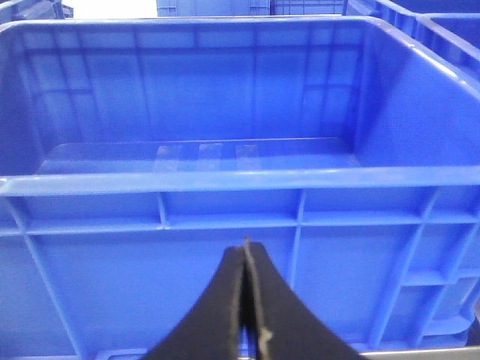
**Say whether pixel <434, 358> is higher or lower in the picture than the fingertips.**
lower

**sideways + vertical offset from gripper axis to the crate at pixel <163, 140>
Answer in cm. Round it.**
left: 10 centimeters; down: 6 centimeters

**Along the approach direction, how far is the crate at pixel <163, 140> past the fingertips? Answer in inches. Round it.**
~15 inches

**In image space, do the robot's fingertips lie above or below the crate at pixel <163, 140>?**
below

